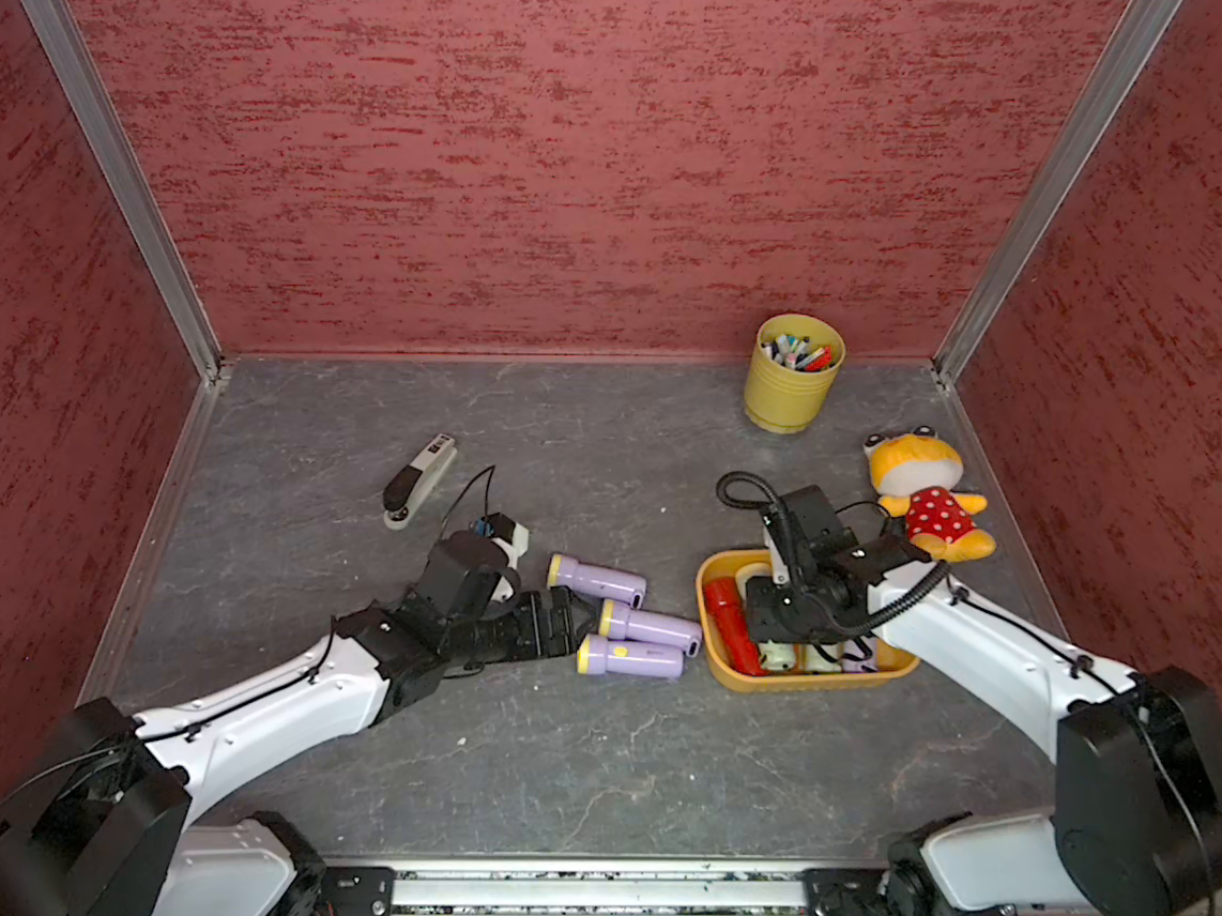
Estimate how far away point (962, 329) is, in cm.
119.1
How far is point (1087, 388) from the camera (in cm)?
96.5
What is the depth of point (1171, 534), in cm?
83.6
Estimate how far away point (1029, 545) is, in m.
1.081
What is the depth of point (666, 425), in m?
1.154
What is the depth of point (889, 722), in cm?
88.2
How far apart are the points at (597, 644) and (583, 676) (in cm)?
4.4
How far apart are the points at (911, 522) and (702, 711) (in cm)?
37.6
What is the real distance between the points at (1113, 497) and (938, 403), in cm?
31.4
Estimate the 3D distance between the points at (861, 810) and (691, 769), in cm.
18.0
